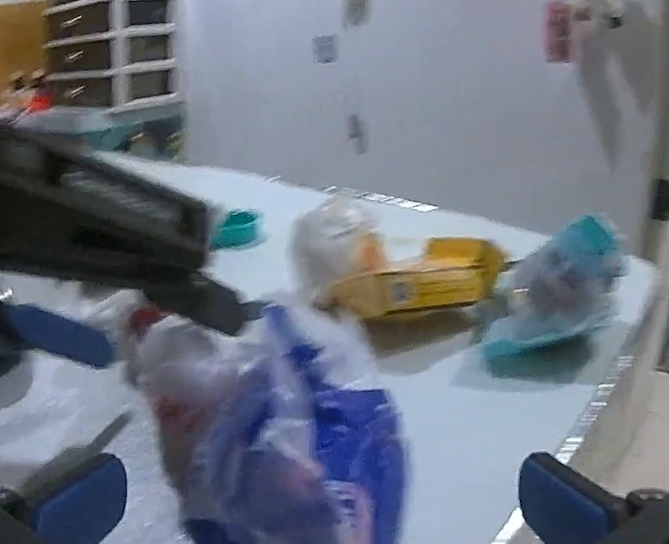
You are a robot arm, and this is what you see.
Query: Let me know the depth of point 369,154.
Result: Approx. 123.4 centimetres.
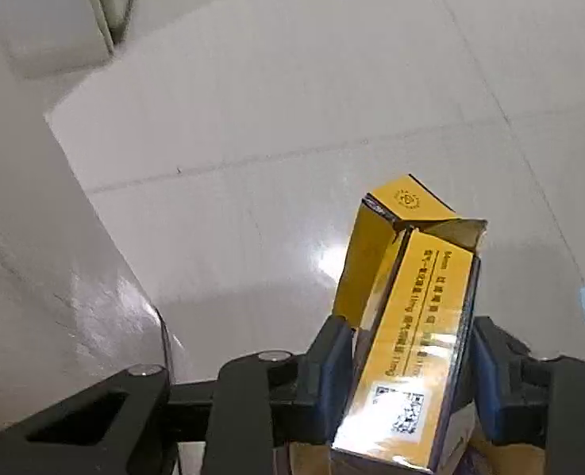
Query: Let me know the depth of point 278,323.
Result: Approx. 79.4 centimetres.
